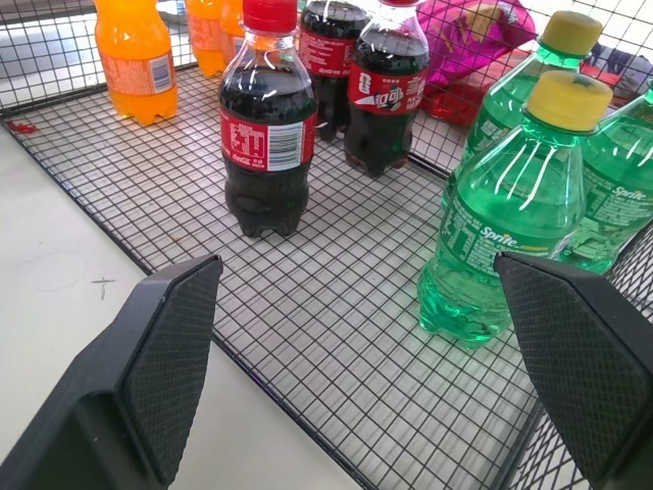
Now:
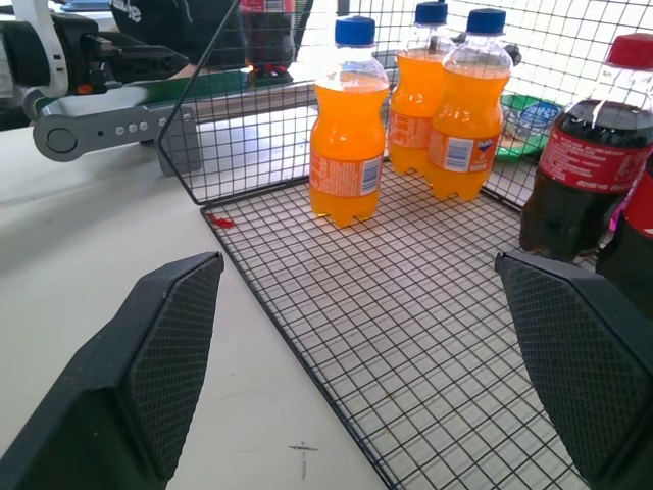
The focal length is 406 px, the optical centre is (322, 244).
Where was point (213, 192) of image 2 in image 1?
[11, 101]
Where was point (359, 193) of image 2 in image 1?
[153, 91]
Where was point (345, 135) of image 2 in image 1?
[126, 34]
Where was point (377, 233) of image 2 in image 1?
[179, 128]
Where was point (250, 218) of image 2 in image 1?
[54, 123]
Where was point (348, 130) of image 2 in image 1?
[128, 29]
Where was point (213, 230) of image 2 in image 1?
[13, 135]
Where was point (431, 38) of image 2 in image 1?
out of view
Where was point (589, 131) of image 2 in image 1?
[320, 25]
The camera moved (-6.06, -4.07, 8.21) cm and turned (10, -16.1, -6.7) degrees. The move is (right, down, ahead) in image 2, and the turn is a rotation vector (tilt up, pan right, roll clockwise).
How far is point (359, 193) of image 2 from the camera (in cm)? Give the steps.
In image 1: (153, 91)
Lens distortion: small
Corrected for the turn = (153, 91) rotated by (-10, 16.1, 6.7) degrees = (293, 165)
Shift in x = 293 − 359 = -66 px
Pixels from centre = 293 − 322 = -29 px
Depth = (focal length × move right − pixels from centre × move ahead) ÷ shift = (406 × (-6.06) − (-29) × 8.21) ÷ (-66) = (-2460.36 − (-238.09)) ÷ (-66) = -2222.27 ÷ (-66) = 33.7 cm
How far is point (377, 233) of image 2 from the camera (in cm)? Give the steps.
In image 1: (179, 128)
Lens distortion: small
Corrected for the turn = (179, 128) rotated by (-10, 16.1, 6.7) degrees = (310, 198)
Shift in x = 310 − 377 = -67 px
Pixels from centre = 310 − 322 = -12 px
Depth = (focal length × move right − pixels from centre × move ahead) ÷ shift = (406 × (-6.06) − (-12) × 8.21) ÷ (-67) = (-2460.36 − (-98.52)) ÷ (-67) = -2361.84 ÷ (-67) = 35.3 cm
